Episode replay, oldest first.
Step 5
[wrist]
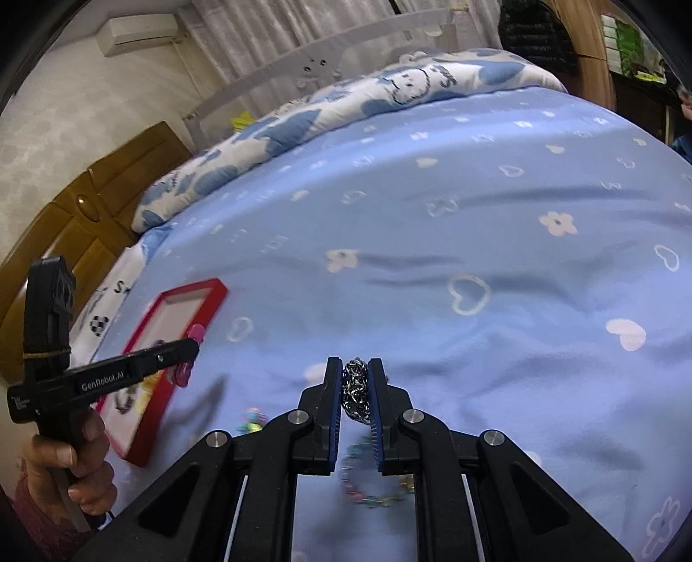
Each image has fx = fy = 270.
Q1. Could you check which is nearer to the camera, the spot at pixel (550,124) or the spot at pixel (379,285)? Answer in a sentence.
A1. The spot at pixel (379,285) is closer to the camera.

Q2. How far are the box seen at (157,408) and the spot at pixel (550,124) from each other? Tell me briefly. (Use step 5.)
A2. Somewhere around 33.5 inches.

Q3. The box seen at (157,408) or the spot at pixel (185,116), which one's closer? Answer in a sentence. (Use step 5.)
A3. It looks like the box seen at (157,408) is nearer.

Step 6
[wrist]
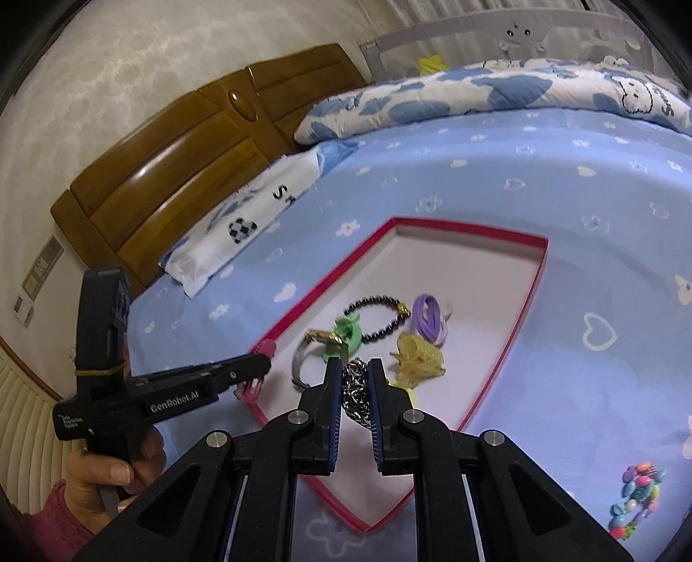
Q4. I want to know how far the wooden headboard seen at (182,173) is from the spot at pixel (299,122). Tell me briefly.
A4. approx 23.9 inches

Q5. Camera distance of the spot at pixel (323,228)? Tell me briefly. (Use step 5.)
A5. Roughly 14.4 inches.

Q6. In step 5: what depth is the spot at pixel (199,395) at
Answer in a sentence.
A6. That's 9.5 inches.

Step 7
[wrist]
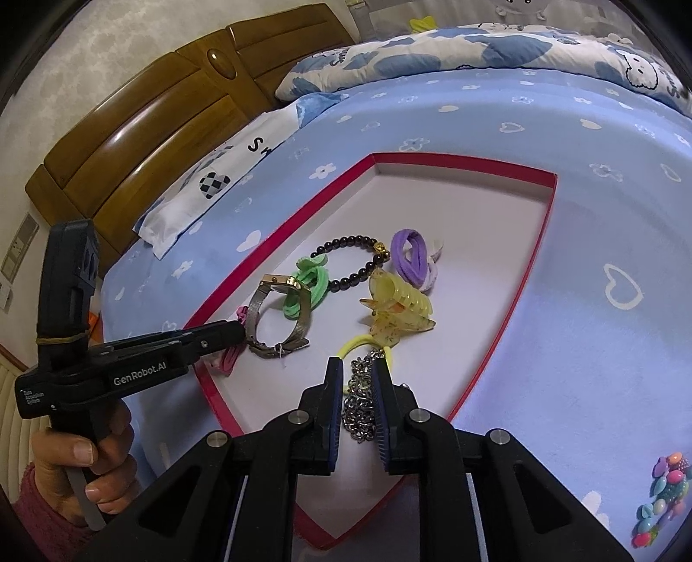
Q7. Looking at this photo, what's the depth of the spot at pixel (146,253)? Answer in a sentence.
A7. I'd say 20.0 inches.

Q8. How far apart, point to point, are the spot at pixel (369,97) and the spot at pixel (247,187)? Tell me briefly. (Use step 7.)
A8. Approximately 16.2 inches.

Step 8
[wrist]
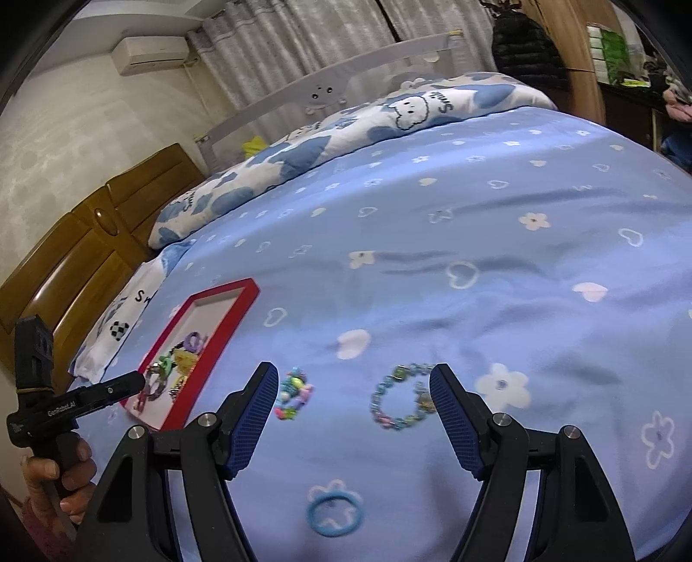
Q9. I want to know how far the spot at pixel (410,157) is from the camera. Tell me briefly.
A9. Maybe 24.9 inches.

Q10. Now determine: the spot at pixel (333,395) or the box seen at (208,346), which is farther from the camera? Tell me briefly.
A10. the box seen at (208,346)

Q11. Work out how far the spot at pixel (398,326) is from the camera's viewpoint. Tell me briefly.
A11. About 10.1 inches from the camera.

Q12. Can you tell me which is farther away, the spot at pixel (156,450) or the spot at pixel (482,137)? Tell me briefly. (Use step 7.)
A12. Looks like the spot at pixel (482,137).

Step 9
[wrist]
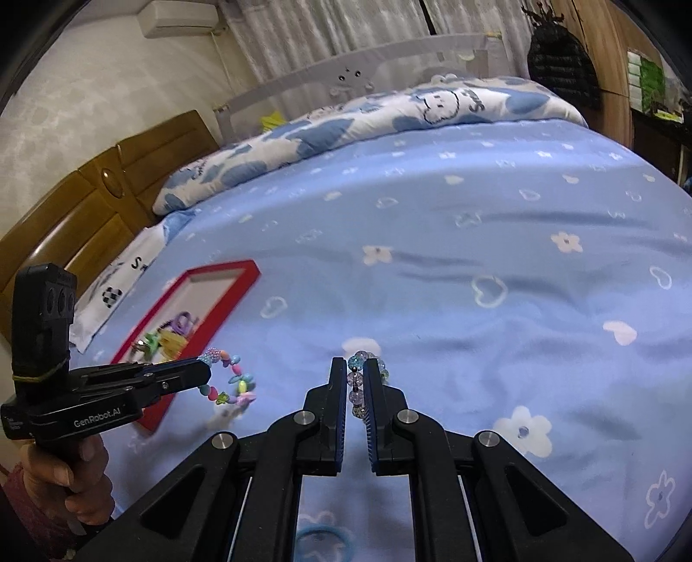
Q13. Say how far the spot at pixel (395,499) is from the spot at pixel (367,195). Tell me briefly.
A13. Approximately 18.7 inches.

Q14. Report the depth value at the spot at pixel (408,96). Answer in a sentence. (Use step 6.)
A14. It's 29.6 inches away.

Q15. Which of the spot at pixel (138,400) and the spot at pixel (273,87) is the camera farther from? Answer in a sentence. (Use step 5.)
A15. My answer is the spot at pixel (273,87).

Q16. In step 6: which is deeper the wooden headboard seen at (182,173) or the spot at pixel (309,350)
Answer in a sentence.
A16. The wooden headboard seen at (182,173) is farther.

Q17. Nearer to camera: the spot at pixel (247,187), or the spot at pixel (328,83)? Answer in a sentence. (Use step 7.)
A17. The spot at pixel (247,187) sits closer.

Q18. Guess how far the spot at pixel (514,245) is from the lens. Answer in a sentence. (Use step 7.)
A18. It's 6.4 inches away.

